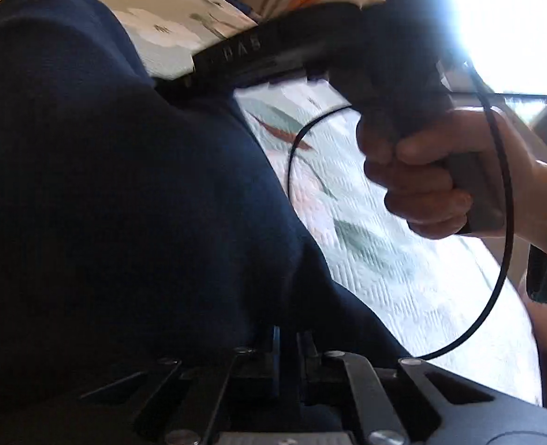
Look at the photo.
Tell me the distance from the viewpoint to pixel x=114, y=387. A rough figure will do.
The depth of pixel x=114, y=387 is 8 cm.
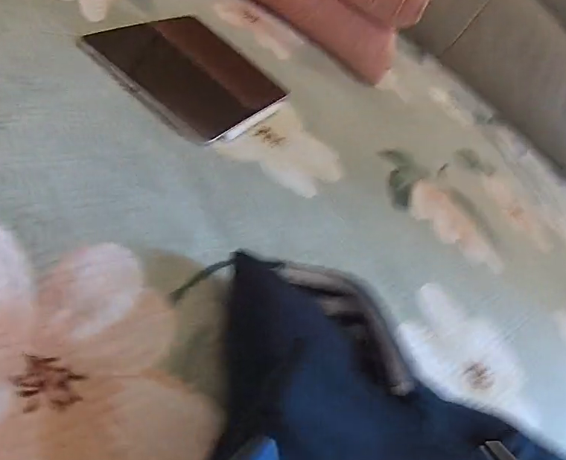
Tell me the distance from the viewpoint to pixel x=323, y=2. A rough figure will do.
The depth of pixel x=323, y=2 is 92 cm.
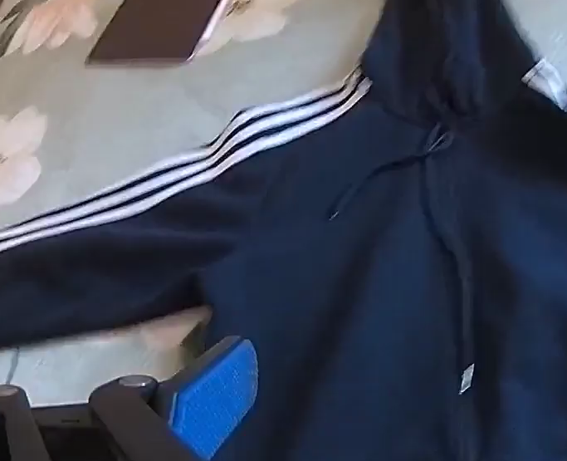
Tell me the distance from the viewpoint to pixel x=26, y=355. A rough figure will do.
The depth of pixel x=26, y=355 is 62 cm.
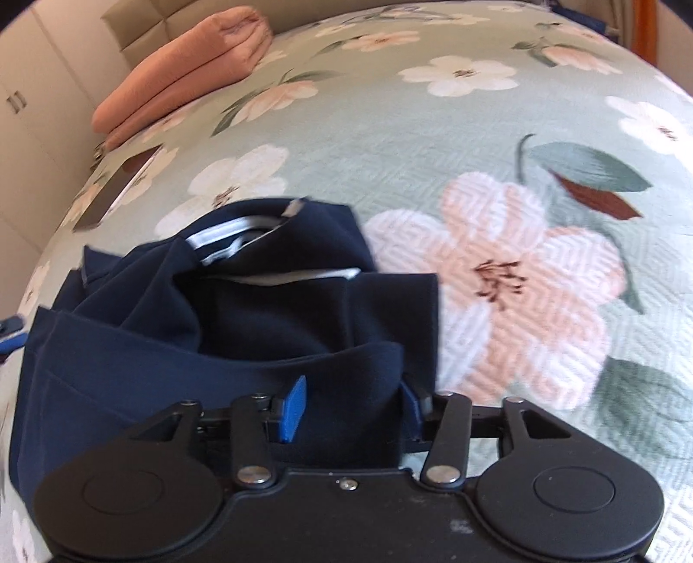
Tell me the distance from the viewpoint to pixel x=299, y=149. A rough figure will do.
The depth of pixel x=299, y=149 is 37 cm.
